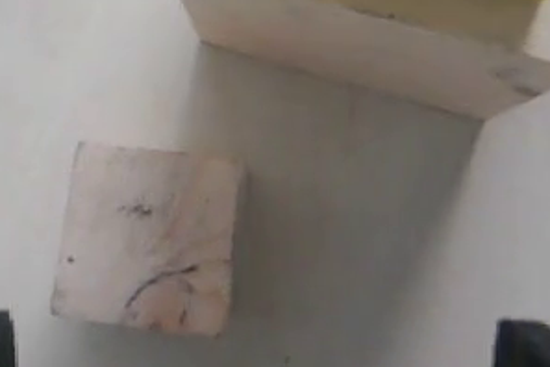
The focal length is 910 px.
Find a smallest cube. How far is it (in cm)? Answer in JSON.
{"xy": [150, 214], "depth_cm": 20.3}
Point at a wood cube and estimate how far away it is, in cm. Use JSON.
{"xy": [463, 50], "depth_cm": 17.3}
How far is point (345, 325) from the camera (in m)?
0.237
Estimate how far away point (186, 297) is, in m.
0.201
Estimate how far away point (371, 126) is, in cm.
24.2
